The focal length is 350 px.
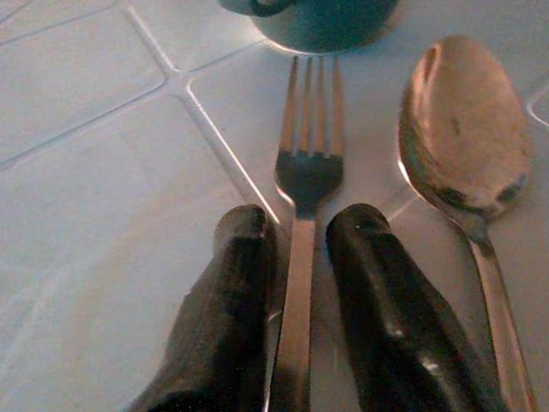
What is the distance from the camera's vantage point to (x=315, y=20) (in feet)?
0.430

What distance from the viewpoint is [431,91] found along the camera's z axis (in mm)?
119

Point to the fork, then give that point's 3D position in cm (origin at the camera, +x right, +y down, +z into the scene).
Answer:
(307, 154), at (1.1, -1.6, 11.9)

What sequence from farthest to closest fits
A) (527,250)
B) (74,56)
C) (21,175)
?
1. (74,56)
2. (21,175)
3. (527,250)

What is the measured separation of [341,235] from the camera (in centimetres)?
8.6

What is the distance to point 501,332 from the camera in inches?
3.32

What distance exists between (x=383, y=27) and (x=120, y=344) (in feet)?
0.534

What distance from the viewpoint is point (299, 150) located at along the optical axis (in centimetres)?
12.1

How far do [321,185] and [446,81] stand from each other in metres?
0.057

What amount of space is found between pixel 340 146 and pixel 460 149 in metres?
0.038

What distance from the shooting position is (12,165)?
0.430ft

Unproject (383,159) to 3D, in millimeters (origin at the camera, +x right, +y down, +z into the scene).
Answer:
(37, -15, 118)

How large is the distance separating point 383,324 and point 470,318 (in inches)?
1.68

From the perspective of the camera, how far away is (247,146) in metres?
0.126

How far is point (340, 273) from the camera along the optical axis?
8.6cm

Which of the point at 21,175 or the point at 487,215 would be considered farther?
the point at 21,175

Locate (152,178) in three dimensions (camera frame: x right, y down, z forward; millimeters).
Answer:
(-43, -8, 123)

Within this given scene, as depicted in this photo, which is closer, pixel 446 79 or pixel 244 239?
pixel 244 239
